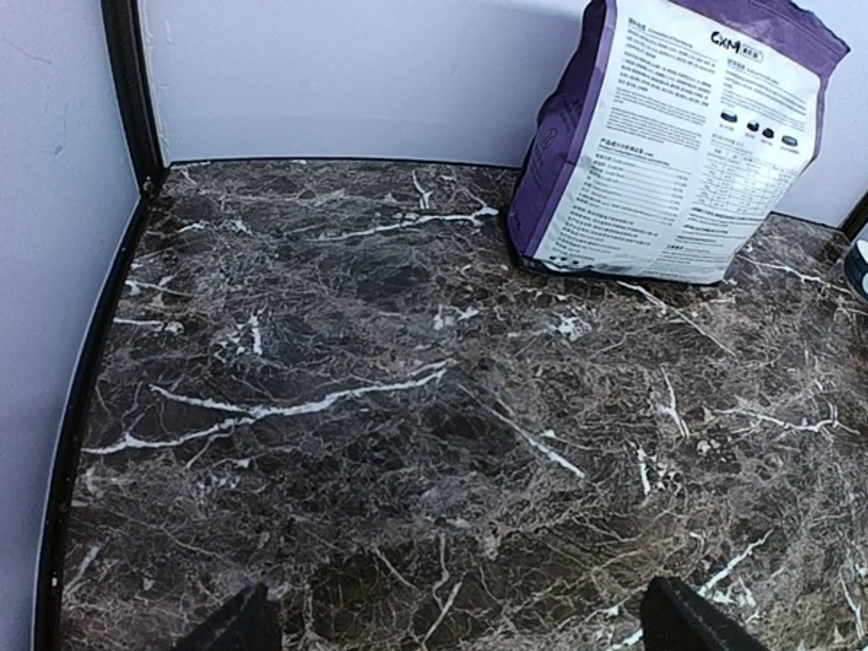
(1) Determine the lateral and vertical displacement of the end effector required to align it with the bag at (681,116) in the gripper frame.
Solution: 17.6 cm to the right; 11.9 cm up
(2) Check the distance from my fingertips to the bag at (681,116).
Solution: 38.2 cm
